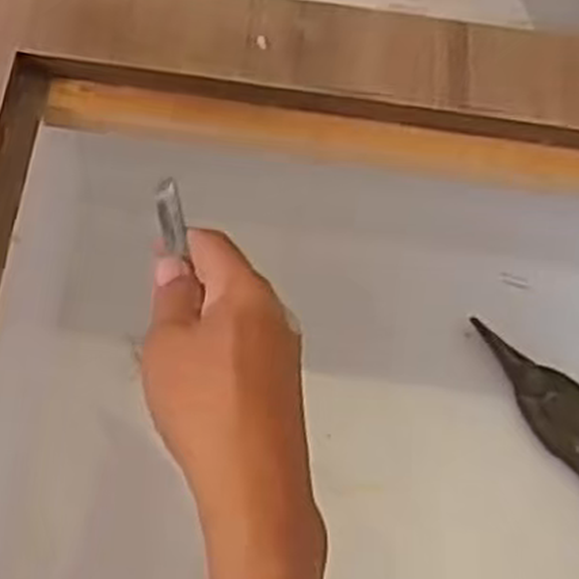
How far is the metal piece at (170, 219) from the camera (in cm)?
48.9
